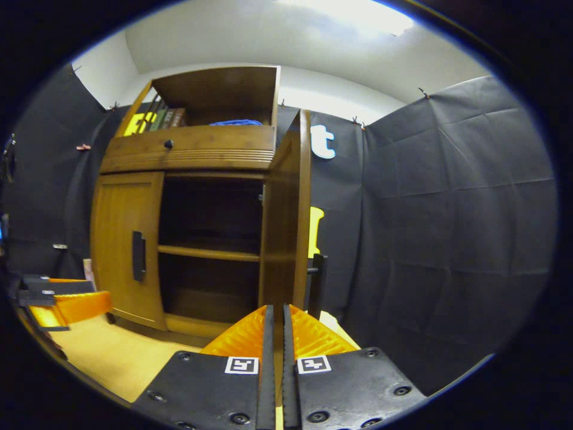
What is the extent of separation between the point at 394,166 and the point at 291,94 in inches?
38.19

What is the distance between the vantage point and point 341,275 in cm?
106.7

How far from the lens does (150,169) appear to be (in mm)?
403

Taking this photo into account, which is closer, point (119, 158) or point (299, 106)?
point (119, 158)

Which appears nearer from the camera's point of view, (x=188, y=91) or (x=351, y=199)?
(x=188, y=91)

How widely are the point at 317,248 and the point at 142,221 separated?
885 millimetres

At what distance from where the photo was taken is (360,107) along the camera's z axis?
1.49 metres

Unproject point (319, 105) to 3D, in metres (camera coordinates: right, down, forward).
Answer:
(0.265, -0.954, 1.229)

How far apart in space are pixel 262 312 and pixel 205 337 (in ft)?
1.56

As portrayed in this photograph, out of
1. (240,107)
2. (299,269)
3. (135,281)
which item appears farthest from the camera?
(240,107)

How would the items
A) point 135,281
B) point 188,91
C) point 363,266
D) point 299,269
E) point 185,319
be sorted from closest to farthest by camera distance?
point 299,269, point 135,281, point 185,319, point 188,91, point 363,266

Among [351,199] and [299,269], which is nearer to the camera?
[299,269]

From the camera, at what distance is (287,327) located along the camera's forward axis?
92 millimetres

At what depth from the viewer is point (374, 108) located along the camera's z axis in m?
1.60

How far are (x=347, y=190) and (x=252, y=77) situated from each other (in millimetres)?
864

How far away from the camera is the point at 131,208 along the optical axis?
385 millimetres

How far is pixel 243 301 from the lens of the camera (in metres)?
0.67

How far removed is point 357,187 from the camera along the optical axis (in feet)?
3.66

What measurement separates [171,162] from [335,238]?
935mm

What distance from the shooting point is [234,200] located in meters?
0.74

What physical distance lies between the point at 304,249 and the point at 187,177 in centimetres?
43.8

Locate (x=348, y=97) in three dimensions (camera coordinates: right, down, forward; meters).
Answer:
(0.668, -1.393, 1.559)

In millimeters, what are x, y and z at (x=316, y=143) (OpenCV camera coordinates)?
(187, -501, 1090)
